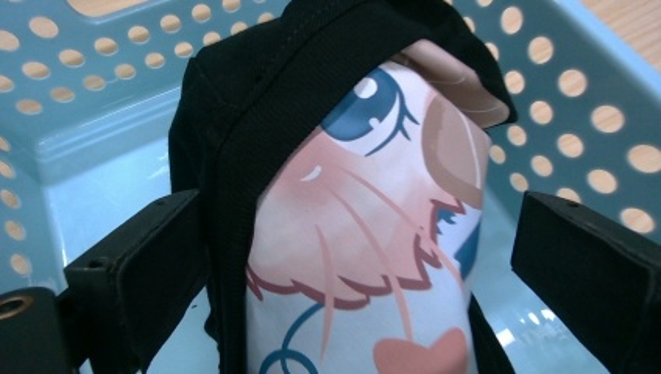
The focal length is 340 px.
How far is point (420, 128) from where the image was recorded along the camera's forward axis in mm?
78

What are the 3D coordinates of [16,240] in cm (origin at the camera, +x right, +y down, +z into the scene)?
(-12.3, 2.1, 13.1)

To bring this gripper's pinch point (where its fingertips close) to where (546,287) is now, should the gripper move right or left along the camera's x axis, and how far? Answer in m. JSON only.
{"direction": "right", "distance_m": 0.043}

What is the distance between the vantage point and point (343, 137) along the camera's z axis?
0.250 ft

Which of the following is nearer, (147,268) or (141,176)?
(147,268)

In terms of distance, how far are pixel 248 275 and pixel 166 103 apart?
0.476 feet

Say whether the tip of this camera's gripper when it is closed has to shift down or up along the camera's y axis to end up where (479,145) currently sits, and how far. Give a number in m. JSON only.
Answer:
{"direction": "up", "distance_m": 0.017}

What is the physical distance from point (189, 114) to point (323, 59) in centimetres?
3.9

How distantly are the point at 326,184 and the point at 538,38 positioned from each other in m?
0.092

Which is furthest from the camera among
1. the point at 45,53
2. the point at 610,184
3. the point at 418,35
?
the point at 45,53

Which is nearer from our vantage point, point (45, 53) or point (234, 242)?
point (234, 242)

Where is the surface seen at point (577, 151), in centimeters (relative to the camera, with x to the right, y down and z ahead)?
(8.5, -1.2, 11.4)

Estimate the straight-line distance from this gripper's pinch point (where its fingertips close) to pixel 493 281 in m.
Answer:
0.080

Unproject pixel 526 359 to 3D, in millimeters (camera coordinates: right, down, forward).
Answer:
(81, 71, 137)

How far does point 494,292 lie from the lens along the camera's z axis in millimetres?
147

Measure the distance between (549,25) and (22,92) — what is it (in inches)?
8.27

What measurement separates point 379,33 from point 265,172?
4.5 centimetres

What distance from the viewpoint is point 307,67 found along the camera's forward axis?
0.081 m

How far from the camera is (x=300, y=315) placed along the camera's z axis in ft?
0.233

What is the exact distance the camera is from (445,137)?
0.080 meters

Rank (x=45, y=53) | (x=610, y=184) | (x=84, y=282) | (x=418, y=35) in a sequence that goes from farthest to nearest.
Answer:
(x=45, y=53), (x=610, y=184), (x=418, y=35), (x=84, y=282)

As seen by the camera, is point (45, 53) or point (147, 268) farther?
point (45, 53)

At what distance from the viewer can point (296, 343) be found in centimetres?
7.0

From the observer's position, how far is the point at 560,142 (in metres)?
0.118

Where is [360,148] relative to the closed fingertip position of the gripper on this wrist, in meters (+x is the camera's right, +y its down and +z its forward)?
(-0.004, -0.015, -0.037)

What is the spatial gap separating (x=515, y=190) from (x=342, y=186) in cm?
10.8

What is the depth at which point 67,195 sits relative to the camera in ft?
0.528
